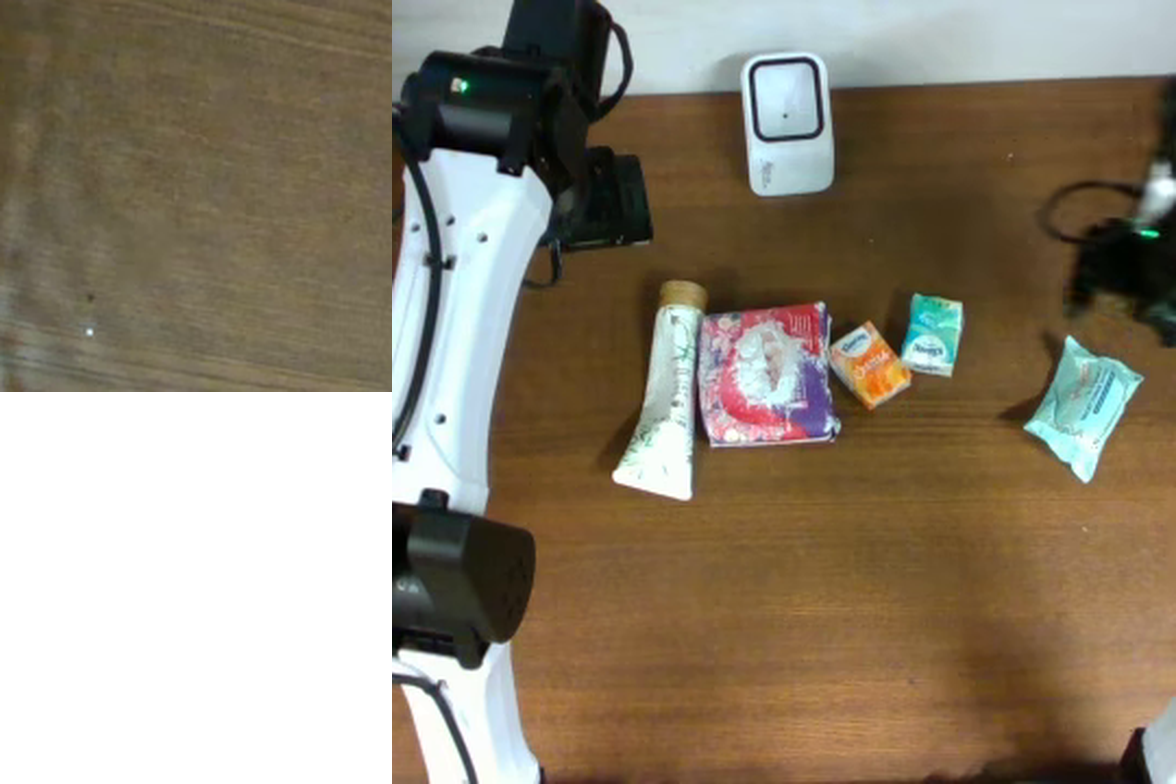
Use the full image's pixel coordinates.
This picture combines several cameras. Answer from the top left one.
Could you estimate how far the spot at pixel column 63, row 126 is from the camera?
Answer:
Roughly 13.4 inches
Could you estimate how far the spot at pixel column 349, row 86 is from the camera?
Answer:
Roughly 11.9 inches
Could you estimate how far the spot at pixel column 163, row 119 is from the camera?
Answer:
Roughly 12.9 inches
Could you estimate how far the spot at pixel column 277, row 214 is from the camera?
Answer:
Roughly 12.5 inches
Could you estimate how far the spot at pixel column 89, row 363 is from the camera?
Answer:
Roughly 13.7 inches
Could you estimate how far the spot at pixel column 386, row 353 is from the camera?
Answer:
Roughly 12.2 inches
